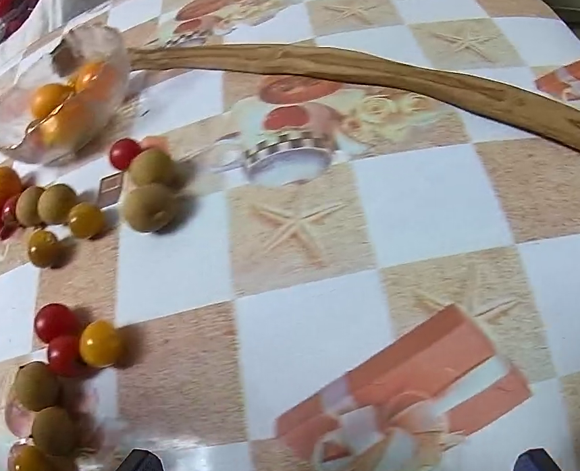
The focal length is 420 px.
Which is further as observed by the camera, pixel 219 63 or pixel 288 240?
pixel 219 63

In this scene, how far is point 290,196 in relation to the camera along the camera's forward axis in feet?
0.684

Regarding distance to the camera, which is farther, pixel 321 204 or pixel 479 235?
pixel 321 204

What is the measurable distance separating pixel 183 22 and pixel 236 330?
0.297 metres

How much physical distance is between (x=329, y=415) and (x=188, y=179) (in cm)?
14.9

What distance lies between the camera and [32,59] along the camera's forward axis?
39.7 cm

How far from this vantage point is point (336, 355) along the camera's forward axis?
0.163m

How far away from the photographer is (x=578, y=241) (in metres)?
0.164

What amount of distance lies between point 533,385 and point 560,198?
0.098 m

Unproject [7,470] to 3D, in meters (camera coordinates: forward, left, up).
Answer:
(0.170, 0.170, -0.119)

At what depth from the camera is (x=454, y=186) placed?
192 millimetres

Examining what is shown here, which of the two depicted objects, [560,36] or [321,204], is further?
[560,36]

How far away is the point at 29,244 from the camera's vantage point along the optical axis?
0.712ft

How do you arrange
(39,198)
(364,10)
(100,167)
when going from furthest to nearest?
(364,10), (100,167), (39,198)

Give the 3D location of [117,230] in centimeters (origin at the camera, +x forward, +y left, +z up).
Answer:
(22.6, 9.9, 0.7)

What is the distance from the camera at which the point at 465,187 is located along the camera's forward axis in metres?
0.191

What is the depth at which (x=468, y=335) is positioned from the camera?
6.11 inches

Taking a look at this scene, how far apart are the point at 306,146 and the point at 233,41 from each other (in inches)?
5.46

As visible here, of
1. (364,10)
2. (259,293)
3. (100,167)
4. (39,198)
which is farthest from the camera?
(364,10)

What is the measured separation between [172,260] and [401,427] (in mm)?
135

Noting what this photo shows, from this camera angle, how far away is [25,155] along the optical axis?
246 mm

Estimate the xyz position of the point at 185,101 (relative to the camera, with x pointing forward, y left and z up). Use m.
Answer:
(0.270, 0.072, 0.094)

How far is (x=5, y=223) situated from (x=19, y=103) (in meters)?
0.117
